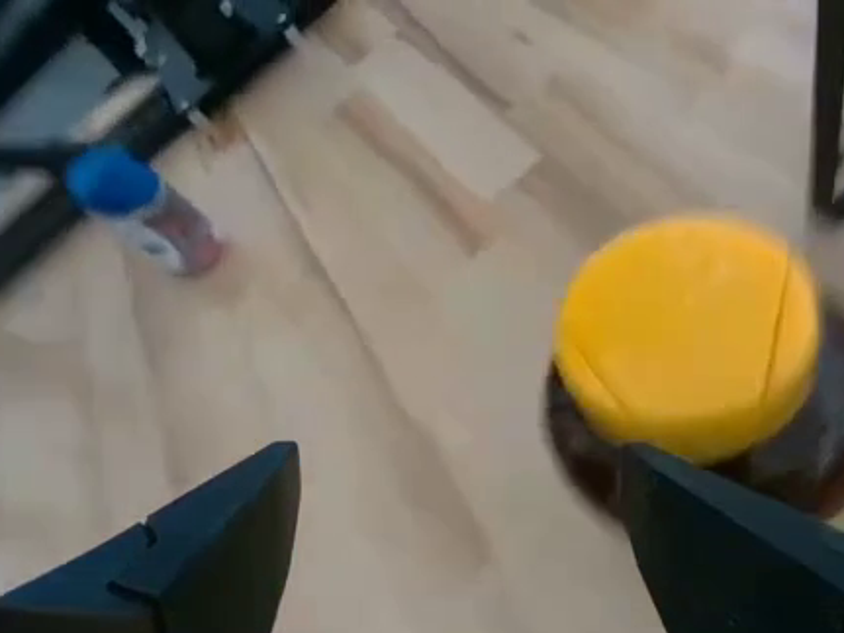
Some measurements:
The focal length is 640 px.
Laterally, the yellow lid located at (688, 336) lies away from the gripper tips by 0.04 metres right.
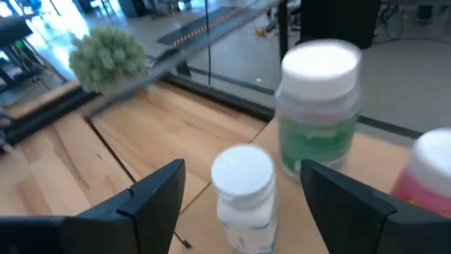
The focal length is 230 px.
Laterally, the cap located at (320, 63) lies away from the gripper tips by 0.05 metres right.
